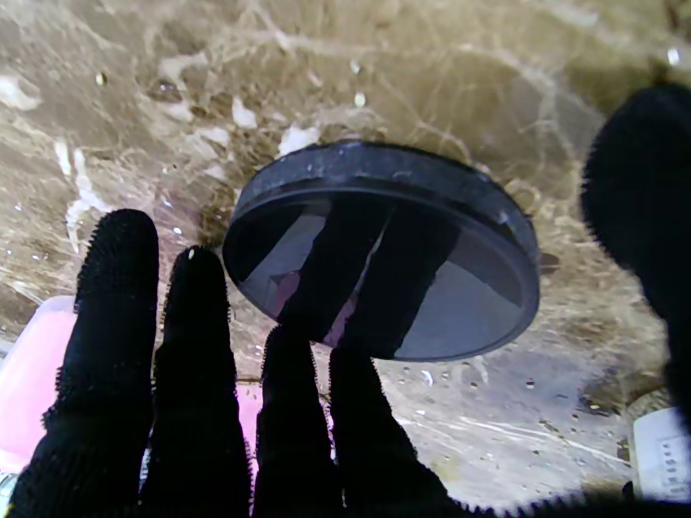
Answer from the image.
Prompt: Find the depth of the white label seen at (665,455). Answer in cm. Digits only.
Response: 15.1

Prompt: I want to know how far the spot at pixel (282,24) is from the camera. Answer in cm. Digits only.
Response: 8.4

Prompt: Need depth of the spot at pixel (187,100) from the camera. Answer in cm. Digits only.
Response: 10.3

Prompt: Please tell me the depth of the spot at pixel (578,436) as seen from the camera. Answer in cm. Digits only.
Response: 21.7

Prompt: Tell me the distance between the camera and the spot at pixel (373,75). Answer in cm. Digits only.
Response: 8.9

